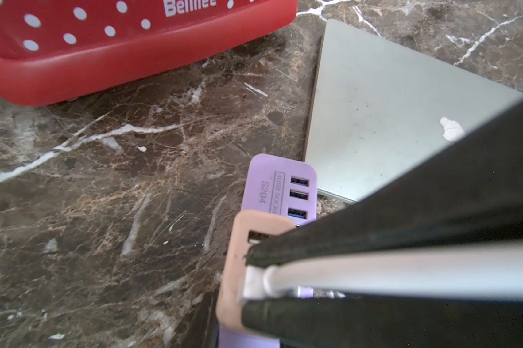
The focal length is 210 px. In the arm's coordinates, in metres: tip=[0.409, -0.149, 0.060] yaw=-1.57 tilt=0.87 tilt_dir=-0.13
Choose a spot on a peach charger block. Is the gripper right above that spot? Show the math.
Peach charger block: pixel (234, 254)
Spot straight below the gripper: (248, 300)
Gap right in the picture: about -0.010 m
Gap up in the picture: about 0.016 m
Picture right, in the arm's axes = (cos(yaw), sin(yaw)) = (cos(-1.57), sin(-1.57)) = (0.001, -1.000)
Picture up, in the arm's axes = (-sin(yaw), cos(yaw)) = (1.000, 0.001)
Move = gap right * picture right + gap up * picture up = -0.010 * (0.001, -1.000) + 0.016 * (1.000, 0.001) = (0.016, 0.010) m
Target = tip + move = (0.409, -0.149) + (0.016, 0.010) = (0.425, -0.139) m
Distance to move = sqrt(0.016^2 + 0.010^2) = 0.019 m
Lined up (within 0.02 m)? 0.019 < 0.02, so yes
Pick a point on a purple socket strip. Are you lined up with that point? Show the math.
Purple socket strip: pixel (278, 184)
Spot straight below the gripper: (248, 300)
Gap right in the picture: about 0.022 m
Gap up in the picture: about 0.062 m
Picture right, in the arm's axes = (cos(yaw), sin(yaw)) = (cos(-1.57), sin(-1.57)) = (0.001, -1.000)
Picture up, in the arm's axes = (-sin(yaw), cos(yaw)) = (1.000, 0.001)
Move = gap right * picture right + gap up * picture up = 0.022 * (0.001, -1.000) + 0.062 * (1.000, 0.001) = (0.062, -0.022) m
Target = tip + move = (0.409, -0.149) + (0.062, -0.022) = (0.471, -0.171) m
Distance to move = sqrt(0.062^2 + (-0.022)^2) = 0.066 m
Lined up (within 0.02 m)? 0.066 >= 0.02, so no
